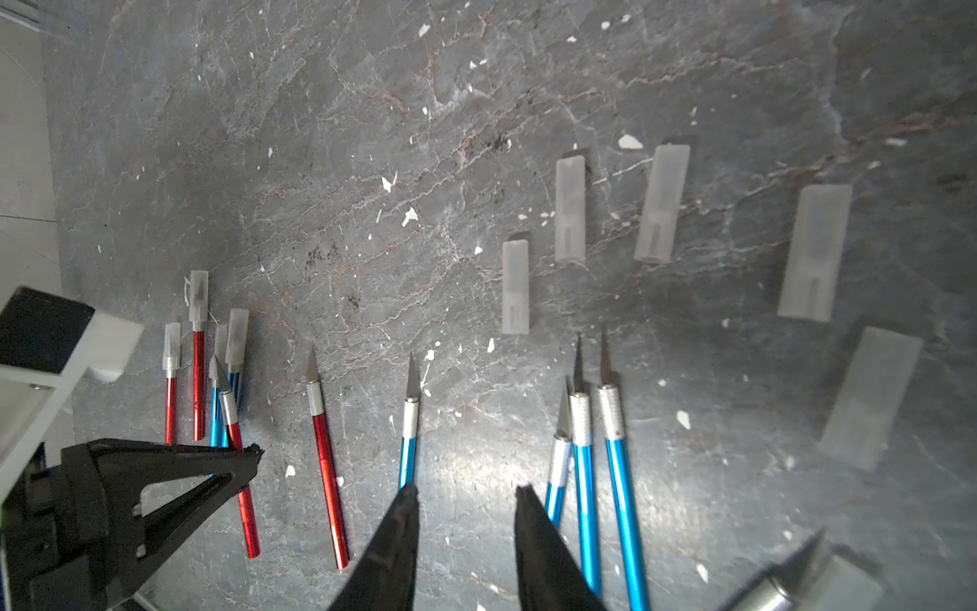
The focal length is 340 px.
(1) Determine the axial distance between the fingertips and the translucent protective cap seen at 669,166. In centimetres, please.
Solution: 7.3
(2) What lateral offset do the fingertips have to make up to be aligned with the translucent protective cap seen at 669,166, in centimetres? Positive means right.
Solution: +7.3
